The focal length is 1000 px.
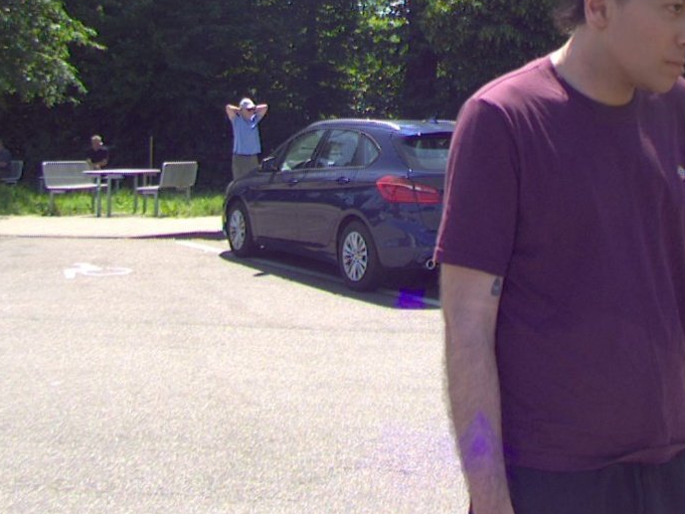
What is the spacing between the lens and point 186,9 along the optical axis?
26.8m

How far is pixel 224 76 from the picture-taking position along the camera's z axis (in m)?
32.2

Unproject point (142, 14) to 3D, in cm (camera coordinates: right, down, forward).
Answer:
(-520, -609, 2573)

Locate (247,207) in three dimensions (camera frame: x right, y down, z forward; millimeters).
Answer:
(-1052, -551, 11323)

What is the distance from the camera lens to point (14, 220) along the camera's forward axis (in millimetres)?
15572

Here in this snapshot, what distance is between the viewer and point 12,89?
60.9 feet

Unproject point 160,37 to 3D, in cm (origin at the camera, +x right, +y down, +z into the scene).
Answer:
(-500, -582, 2730)

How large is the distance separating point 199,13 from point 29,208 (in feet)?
36.6

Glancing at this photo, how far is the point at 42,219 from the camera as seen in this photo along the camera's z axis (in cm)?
1570

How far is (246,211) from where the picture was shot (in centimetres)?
1143

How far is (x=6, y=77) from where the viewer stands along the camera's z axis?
17980 mm

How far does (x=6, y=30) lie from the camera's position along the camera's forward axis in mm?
17971

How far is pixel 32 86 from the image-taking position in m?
18.8
